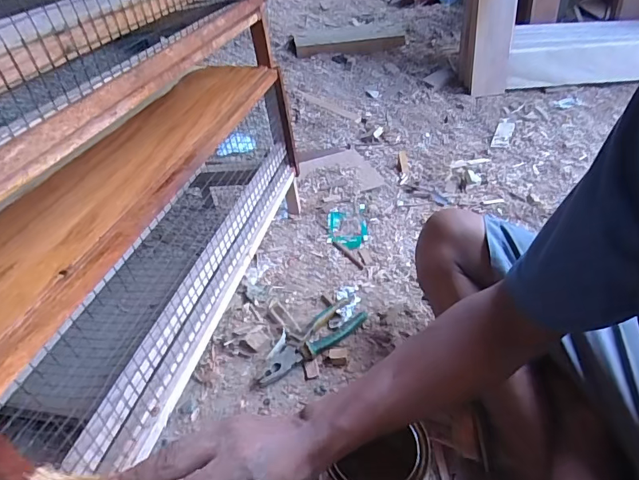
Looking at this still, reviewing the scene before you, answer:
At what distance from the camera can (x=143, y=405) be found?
0.495 m

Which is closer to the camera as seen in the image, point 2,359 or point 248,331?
point 2,359

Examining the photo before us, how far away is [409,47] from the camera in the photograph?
1.521 metres

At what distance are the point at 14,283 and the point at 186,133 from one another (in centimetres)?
27.8

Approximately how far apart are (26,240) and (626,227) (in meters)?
0.491

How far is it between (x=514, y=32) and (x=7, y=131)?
1363 millimetres

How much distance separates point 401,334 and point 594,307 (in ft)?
1.256

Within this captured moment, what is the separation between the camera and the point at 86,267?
386 millimetres

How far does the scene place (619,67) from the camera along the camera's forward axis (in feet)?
4.055

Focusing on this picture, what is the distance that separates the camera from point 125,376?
0.458m

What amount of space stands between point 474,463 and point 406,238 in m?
0.428

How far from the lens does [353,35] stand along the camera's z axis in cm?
157.1

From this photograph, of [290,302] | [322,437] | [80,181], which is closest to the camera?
[322,437]

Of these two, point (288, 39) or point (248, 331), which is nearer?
point (248, 331)

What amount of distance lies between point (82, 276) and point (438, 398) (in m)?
0.320

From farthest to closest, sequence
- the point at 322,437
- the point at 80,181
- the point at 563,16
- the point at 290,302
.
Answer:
the point at 563,16, the point at 290,302, the point at 80,181, the point at 322,437

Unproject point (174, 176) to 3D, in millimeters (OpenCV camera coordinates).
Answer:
(-158, -70, 491)

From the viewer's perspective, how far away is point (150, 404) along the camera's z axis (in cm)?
50.0

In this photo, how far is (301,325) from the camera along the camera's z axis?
2.339ft

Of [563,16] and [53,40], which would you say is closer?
[53,40]

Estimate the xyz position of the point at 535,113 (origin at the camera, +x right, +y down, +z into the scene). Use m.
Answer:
(0.606, -0.355, 1.180)

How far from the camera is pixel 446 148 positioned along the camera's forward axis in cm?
110.4

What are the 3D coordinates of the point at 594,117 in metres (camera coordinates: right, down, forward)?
(0.746, -0.334, 1.131)
